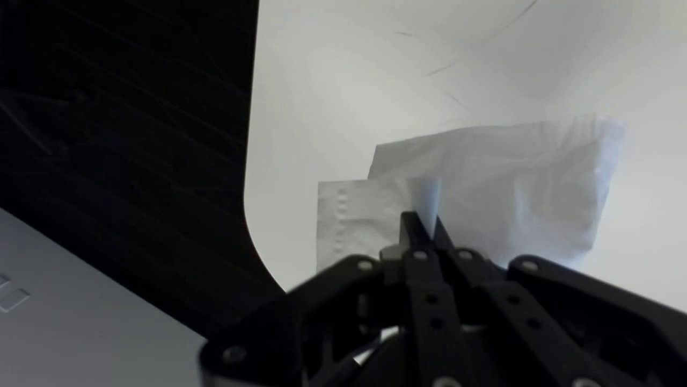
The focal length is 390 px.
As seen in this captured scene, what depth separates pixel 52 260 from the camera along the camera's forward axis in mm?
2361

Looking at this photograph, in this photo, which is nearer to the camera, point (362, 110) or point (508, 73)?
point (508, 73)

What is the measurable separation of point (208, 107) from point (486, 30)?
1.381 metres

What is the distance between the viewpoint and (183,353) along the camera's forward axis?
229.1cm

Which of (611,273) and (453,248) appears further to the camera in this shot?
(611,273)

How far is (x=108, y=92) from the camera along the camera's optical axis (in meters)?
1.661

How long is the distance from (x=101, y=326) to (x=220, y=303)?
2.311ft

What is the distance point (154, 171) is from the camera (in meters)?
1.800

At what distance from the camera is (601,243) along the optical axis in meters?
0.315

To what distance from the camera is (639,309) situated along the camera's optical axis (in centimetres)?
9.9

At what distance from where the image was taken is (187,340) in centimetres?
235.4

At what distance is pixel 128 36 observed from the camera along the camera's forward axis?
4.849 ft

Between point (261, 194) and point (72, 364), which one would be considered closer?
point (261, 194)

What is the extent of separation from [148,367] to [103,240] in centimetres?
77.1

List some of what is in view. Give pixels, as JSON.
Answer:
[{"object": "napkin", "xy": [516, 178]}]

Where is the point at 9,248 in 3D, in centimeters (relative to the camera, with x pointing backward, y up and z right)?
(-230.8, -30.9, -196.5)

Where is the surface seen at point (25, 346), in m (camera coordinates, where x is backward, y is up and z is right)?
(-1.991, -0.765, -1.617)

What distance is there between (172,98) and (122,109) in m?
0.308
